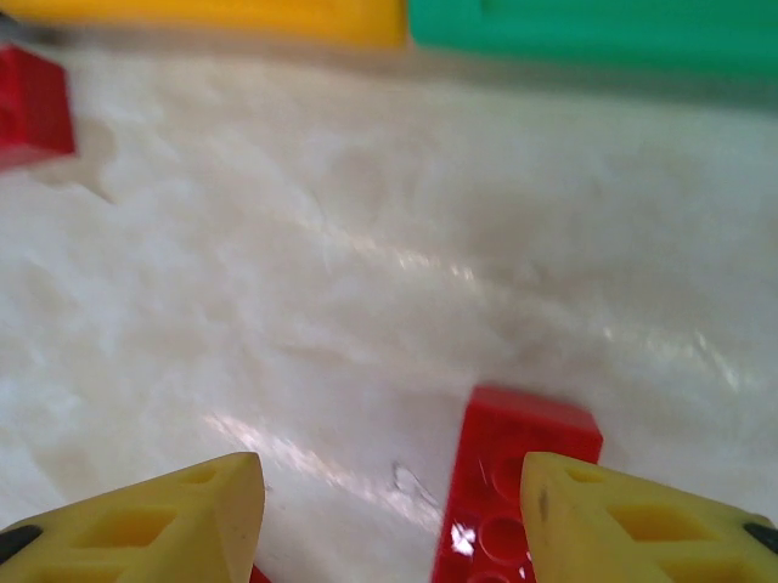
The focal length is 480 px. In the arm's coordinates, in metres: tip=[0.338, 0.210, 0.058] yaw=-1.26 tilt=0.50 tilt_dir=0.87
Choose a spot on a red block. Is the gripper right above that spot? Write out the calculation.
Red block: at (37, 124)
Spot straight below the gripper: (437, 411)
Offset right in the image ≈ -0.129 m
Offset up in the image ≈ 0.090 m
Image right, in the arm's axes = (cos(yaw), sin(yaw)) = (cos(-1.26), sin(-1.26)) = (0.306, -0.952)
Image up, in the arm's axes = (-sin(yaw), cos(yaw)) = (0.952, 0.306)
Move = offset right × image right + offset up × image up = -0.129 × (0.306, -0.952) + 0.090 × (0.952, 0.306) = (0.046, 0.150) m
Target = tip + move = (0.338, 0.210) + (0.046, 0.150) = (0.384, 0.360) m
Length of the move = √(0.046² + 0.150²) = 0.157 m
Lined up (within 0.02 m)? 0.157 ≥ 0.02, so no
